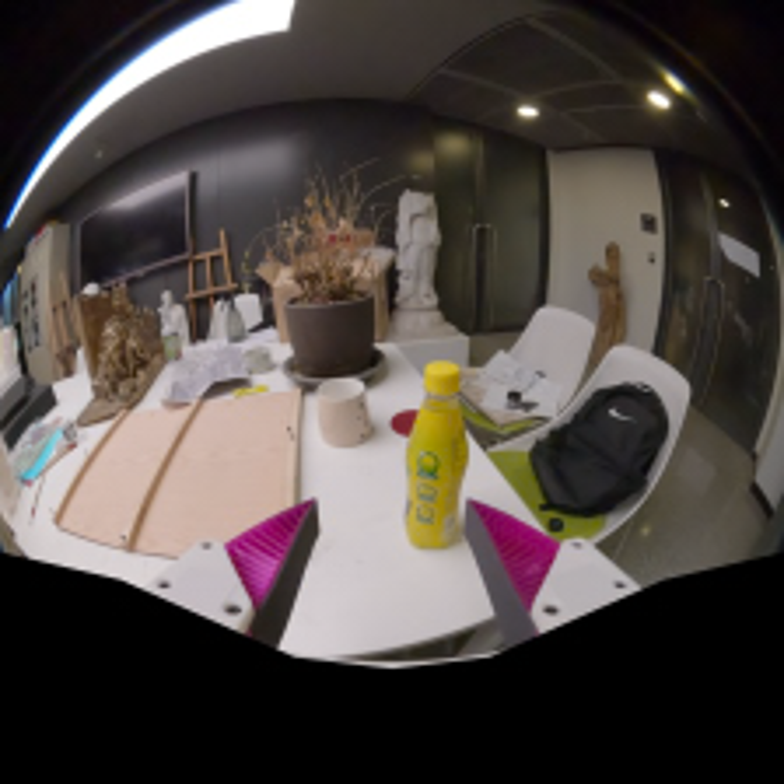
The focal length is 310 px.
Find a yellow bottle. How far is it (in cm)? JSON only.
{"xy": [435, 460], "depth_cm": 27.5}
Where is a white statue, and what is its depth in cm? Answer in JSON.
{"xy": [418, 257], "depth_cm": 232.6}
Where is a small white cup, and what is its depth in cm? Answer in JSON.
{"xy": [344, 414], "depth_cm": 50.2}
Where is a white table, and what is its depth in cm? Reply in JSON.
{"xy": [369, 579], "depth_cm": 30.2}
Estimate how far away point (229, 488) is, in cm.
42.0
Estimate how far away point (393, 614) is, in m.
0.259
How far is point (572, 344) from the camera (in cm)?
114.7
